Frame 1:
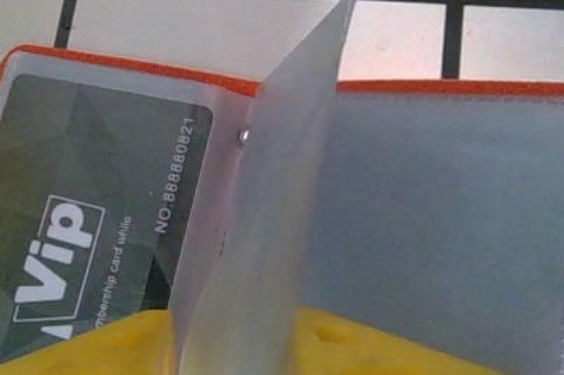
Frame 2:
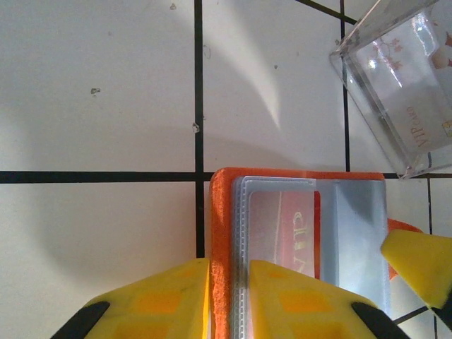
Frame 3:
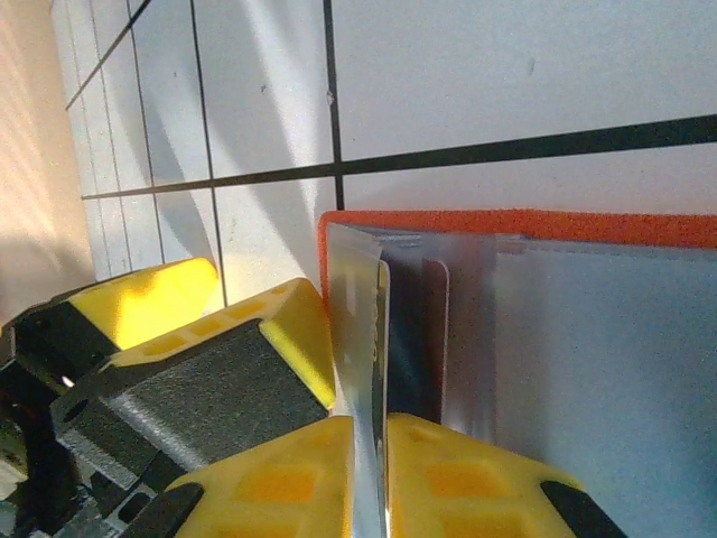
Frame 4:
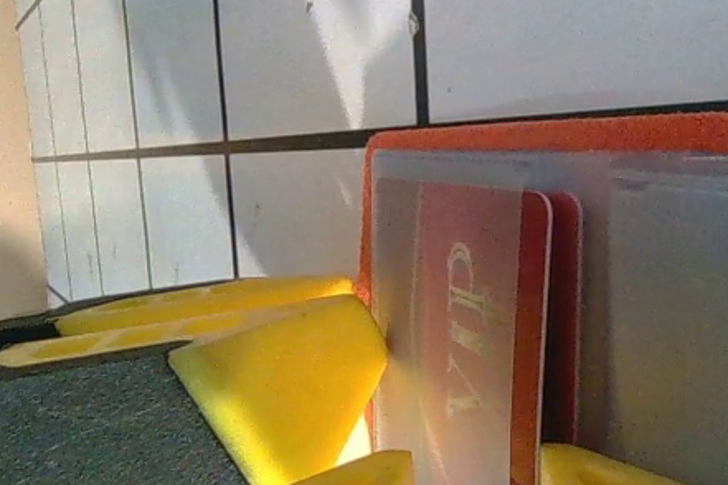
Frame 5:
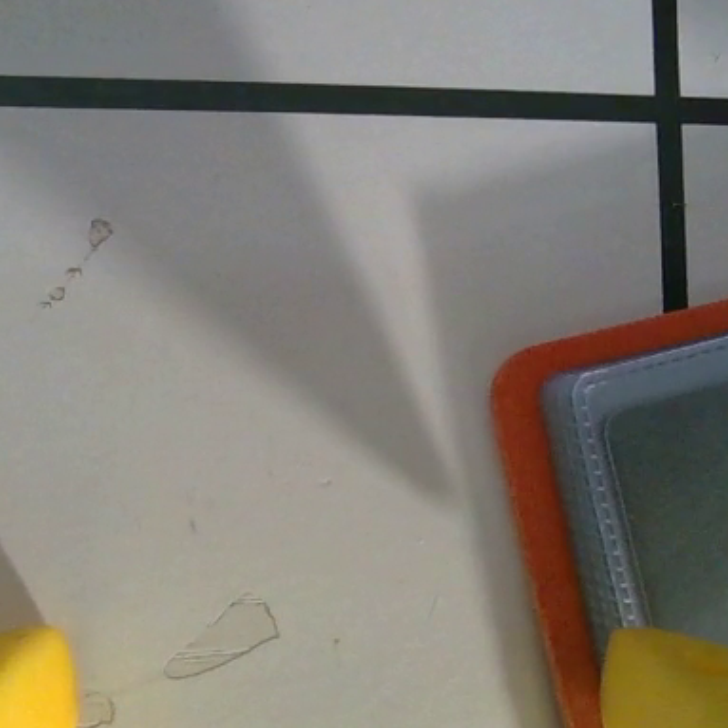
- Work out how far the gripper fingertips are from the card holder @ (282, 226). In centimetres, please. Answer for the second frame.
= 3.2
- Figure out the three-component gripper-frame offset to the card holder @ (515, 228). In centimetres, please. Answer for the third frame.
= 3.0 to the right, 4.1 up, 1.7 forward
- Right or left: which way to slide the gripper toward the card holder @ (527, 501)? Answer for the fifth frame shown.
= right
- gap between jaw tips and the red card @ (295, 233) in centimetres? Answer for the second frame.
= 4.0
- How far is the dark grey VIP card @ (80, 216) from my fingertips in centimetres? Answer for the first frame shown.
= 5.0
